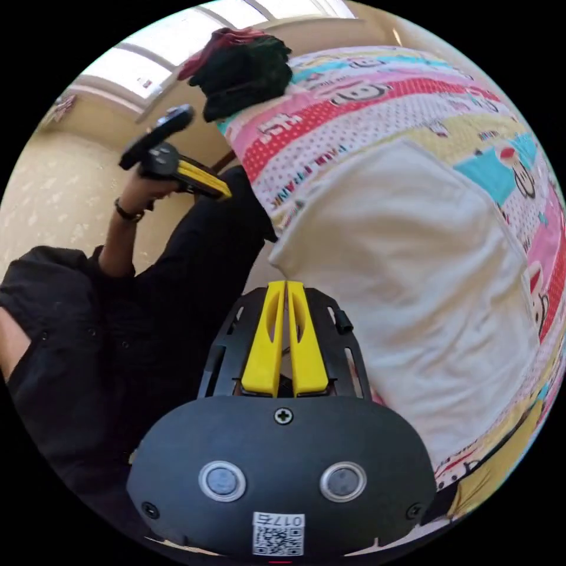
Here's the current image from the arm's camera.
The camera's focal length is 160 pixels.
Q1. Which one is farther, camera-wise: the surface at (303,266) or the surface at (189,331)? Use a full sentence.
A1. Of the surface at (303,266) and the surface at (189,331), the camera is farther from the surface at (189,331).

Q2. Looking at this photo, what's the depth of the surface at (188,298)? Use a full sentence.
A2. Relative to the camera, the surface at (188,298) sits at a depth of 12.8 in.

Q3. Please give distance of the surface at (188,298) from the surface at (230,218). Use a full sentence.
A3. The surface at (230,218) lies at a distance from the surface at (188,298) of about 7.8 in.

